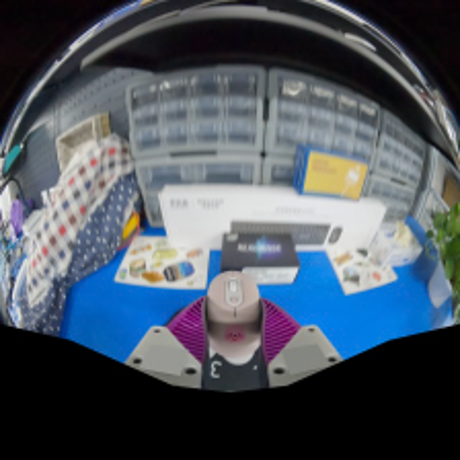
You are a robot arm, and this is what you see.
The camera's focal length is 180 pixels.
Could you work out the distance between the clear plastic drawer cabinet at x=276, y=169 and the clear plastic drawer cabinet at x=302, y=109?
about 14.2 centimeters

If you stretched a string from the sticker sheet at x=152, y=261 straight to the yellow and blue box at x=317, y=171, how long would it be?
about 38.7 centimeters

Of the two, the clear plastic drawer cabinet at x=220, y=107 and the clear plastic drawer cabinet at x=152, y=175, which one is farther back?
the clear plastic drawer cabinet at x=152, y=175

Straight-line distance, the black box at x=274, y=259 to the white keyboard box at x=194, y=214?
about 17.8 centimeters

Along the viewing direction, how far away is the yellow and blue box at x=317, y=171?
about 28.5 centimeters

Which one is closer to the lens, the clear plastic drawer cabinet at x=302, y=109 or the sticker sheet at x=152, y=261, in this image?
the clear plastic drawer cabinet

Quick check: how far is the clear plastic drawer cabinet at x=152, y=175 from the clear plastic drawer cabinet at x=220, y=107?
about 21.0 centimeters

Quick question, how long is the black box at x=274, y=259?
about 14.1 centimeters

